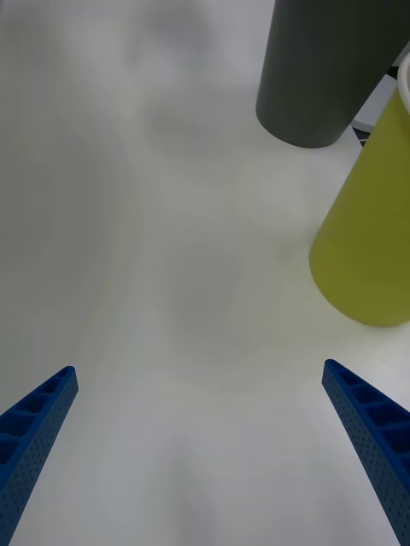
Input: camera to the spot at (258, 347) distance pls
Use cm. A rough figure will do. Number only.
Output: 37
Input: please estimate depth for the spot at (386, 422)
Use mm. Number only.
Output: 132
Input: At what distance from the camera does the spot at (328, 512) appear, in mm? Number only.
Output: 310
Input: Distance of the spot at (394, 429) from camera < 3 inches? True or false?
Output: false
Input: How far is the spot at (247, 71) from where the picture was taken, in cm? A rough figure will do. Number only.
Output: 64
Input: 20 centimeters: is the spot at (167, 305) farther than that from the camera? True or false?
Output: true
